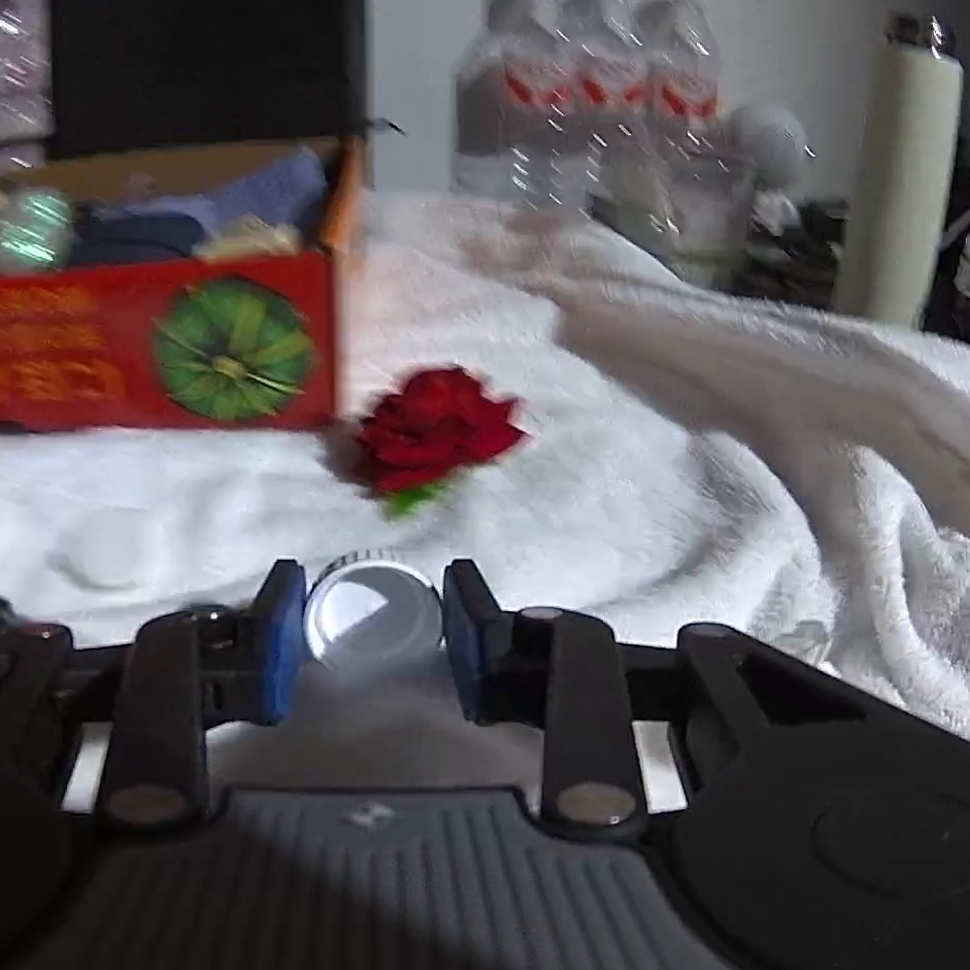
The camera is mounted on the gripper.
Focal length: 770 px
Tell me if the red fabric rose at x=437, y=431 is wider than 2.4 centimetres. yes
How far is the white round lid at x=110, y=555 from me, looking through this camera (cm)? About 21.8 centimetres.
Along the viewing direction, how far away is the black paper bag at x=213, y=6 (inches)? Estimated at 20.5 inches.
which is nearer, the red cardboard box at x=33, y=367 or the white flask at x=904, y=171 The red cardboard box is nearer.
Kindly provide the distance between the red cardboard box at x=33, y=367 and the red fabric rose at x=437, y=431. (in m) Best guess: 0.154 metres.
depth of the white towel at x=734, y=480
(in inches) Looks like 9.3 inches.
